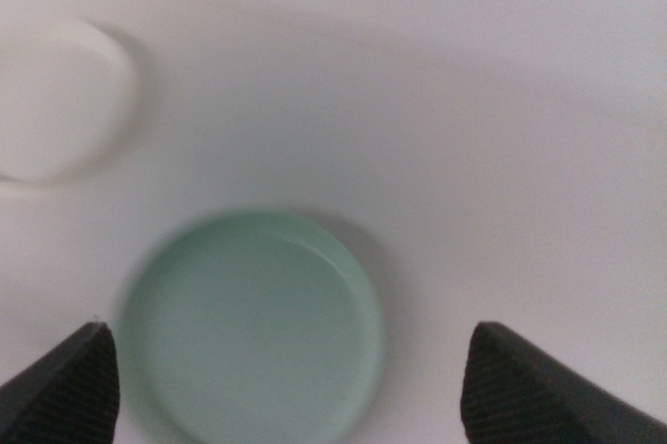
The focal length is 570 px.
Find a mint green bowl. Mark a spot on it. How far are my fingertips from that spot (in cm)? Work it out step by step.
Where the fingertips would meet: pixel (287, 373), depth ≈ 11.9 cm
Mint green bowl: pixel (250, 331), depth ≈ 39.0 cm
Forward = object depth - fingertip depth = 39.0 - 11.9 = 27.1 cm
Right of the fingertips ≈ -0.8 cm
Down from the fingertips ≈ 4.5 cm
Total distance = sqrt(forward^2 + right^2 + down^2) = sqrt(27.1^2 + (-0.8)^2 + 4.5^2) = 27.5 cm
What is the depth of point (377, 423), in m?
0.353
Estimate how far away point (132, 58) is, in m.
0.533
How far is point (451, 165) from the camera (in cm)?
43.2
